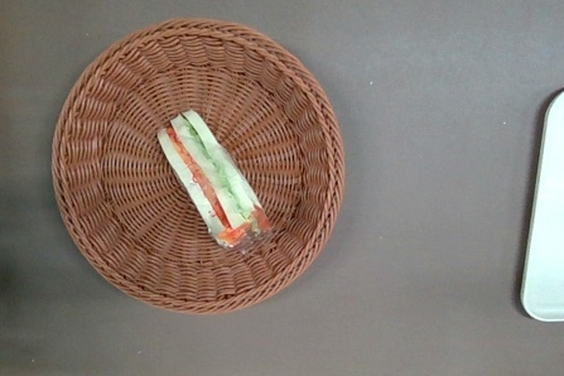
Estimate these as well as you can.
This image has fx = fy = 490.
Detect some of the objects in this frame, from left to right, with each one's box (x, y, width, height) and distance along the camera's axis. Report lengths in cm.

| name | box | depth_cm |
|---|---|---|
| brown wicker basket | [53, 19, 291, 294] | 54.1 |
| wrapped sandwich | [158, 110, 113, 140] | 43.6 |

